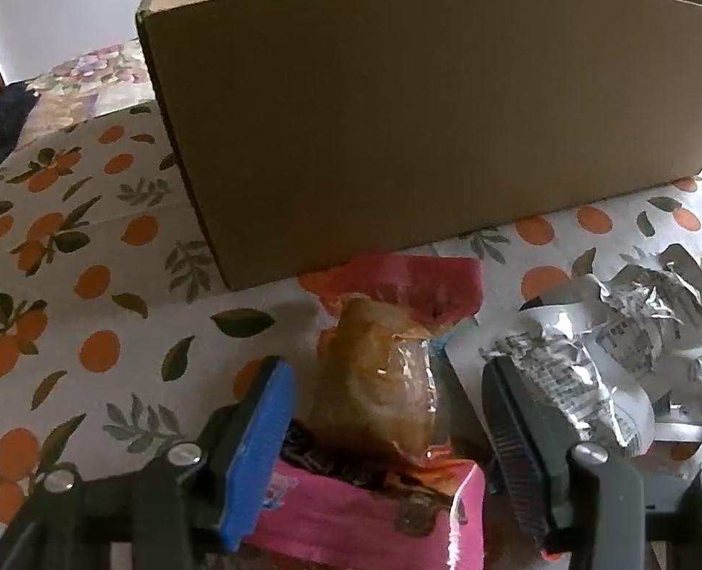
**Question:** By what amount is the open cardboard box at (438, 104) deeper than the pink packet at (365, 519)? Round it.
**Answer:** 0.03 m.

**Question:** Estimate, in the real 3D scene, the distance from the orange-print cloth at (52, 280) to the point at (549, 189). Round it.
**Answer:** Looks like 0.25 m.

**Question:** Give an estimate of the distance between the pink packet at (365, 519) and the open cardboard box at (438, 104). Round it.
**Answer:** approx 0.13 m

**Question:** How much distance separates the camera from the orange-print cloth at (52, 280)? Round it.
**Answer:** It's 0.20 m away.

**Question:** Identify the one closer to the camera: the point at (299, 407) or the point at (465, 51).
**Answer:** The point at (465, 51) is nearer the lens.

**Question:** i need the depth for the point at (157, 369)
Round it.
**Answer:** 0.17 m or so.

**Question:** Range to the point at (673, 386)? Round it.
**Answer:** Somewhere near 0.14 m.

